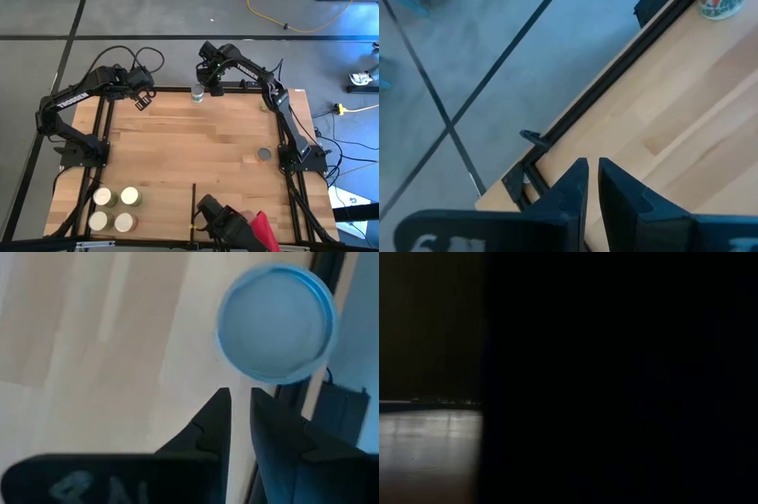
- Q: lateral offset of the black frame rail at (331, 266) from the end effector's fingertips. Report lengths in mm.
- right: 83 millimeters
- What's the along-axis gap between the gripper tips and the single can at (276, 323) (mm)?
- 42 millimeters
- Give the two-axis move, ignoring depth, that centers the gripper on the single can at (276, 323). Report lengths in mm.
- right: 24 millimeters and up: 25 millimeters
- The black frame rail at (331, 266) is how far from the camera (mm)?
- 201 millimeters
